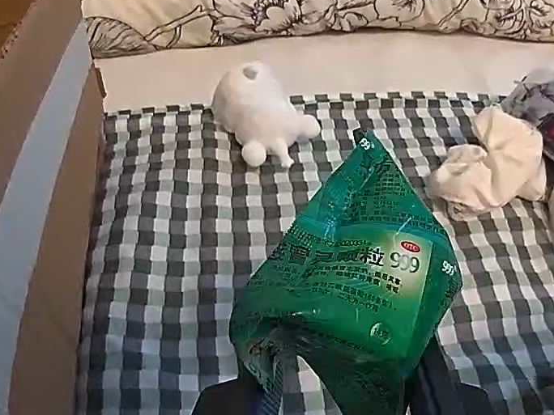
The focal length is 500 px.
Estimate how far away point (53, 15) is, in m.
0.188
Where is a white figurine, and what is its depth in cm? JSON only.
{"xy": [264, 122], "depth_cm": 31.5}
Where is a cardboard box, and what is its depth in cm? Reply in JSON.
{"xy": [21, 231], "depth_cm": 14.4}
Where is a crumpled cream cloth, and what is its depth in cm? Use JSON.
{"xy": [495, 167], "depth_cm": 29.5}
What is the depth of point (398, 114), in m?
0.368
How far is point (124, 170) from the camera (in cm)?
31.0
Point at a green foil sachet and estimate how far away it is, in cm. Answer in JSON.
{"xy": [353, 288], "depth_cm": 10.1}
